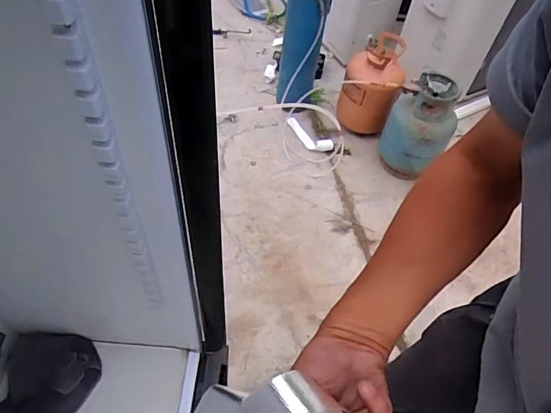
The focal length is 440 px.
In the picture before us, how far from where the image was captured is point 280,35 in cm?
244.4

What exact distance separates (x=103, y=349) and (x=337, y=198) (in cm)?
103.0

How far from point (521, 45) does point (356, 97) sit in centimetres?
145.8

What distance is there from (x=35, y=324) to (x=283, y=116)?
1296mm

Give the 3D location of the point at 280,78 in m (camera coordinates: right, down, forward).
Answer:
(0.025, -0.574, 1.918)

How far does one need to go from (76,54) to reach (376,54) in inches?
58.23

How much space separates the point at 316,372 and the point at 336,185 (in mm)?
1426

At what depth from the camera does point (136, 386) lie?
97.8 centimetres

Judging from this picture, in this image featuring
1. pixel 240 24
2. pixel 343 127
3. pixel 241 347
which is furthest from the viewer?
pixel 240 24

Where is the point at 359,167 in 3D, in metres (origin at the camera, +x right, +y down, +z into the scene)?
(0.352, -0.164, 1.814)

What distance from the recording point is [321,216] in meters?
1.684

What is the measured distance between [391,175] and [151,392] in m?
1.210

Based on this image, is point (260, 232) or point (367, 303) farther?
point (260, 232)

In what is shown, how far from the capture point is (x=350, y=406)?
0.396 meters

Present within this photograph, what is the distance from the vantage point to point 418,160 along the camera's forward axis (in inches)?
64.77

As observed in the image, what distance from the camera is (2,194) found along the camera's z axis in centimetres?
63.2

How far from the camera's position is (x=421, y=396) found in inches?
25.61

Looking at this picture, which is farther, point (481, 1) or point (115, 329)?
point (481, 1)

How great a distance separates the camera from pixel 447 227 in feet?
1.338

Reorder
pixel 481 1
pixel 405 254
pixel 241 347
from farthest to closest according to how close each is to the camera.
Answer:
pixel 481 1
pixel 241 347
pixel 405 254

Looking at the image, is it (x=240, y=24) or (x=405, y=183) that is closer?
(x=405, y=183)

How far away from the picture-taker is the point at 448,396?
2.113ft

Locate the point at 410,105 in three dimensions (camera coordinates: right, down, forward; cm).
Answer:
(47.7, -35.8, 153.0)
